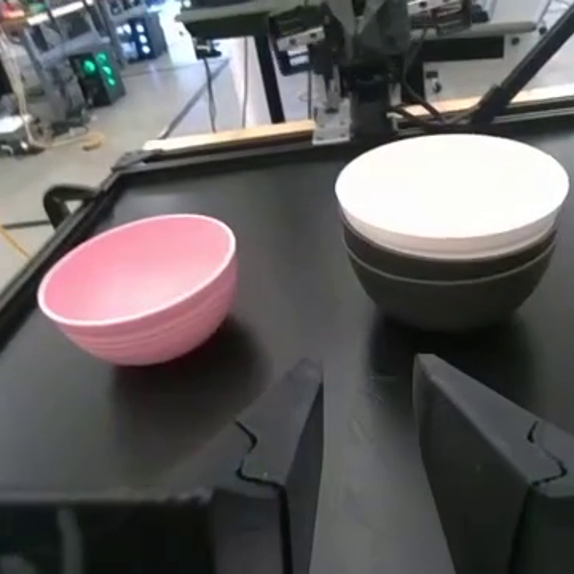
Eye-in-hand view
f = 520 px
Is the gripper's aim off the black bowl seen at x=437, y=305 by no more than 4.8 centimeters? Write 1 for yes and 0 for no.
0
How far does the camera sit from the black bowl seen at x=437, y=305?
It's 33.5 centimeters away.
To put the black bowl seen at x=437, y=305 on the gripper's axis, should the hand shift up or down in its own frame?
Move down.
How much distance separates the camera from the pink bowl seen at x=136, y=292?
Roughly 45.7 centimeters.
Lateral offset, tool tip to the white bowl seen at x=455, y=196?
About 8.3 centimeters right, I think.
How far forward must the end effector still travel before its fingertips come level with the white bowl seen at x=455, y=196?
27.3 centimeters.
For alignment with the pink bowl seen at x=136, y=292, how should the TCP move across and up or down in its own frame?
Move 17.7 centimeters left and 10.0 centimeters down.
